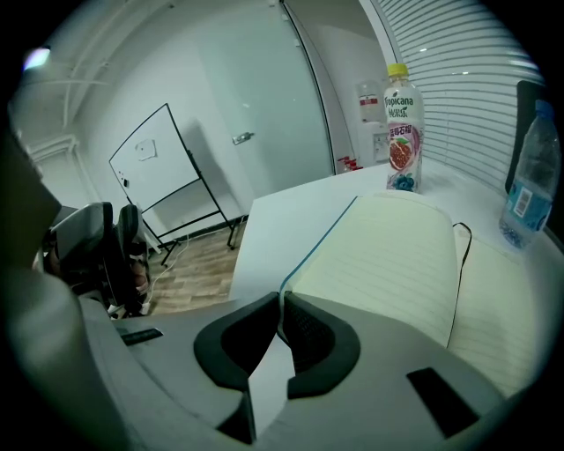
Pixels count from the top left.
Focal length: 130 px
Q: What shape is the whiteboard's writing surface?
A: Rectangular
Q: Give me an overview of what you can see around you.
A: I'm in an office-like room, with my gripper pointing at an open lined notebook on a white table, where two bottles also stand. Behind the table there is a frosted door, a whiteboard on a stand and a black chair on a wood-look floor. Horizontal blinds cover the area on the right.
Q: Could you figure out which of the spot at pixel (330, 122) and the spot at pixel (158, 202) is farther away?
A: spot at pixel (158, 202)
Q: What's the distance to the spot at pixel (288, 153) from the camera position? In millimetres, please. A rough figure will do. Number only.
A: 1239
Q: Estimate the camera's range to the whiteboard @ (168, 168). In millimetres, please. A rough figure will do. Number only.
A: 1129
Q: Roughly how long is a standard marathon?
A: About 42.2 kilometres
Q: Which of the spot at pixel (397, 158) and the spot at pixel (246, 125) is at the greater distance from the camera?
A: spot at pixel (246, 125)
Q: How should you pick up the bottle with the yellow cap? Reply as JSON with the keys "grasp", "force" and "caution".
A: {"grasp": "close the jaws around the sides of the body, keeping the bottle upright", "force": "firm but gentle, so the plastic isn't crushed", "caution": "avoid knocking it over or twisting the cap"}
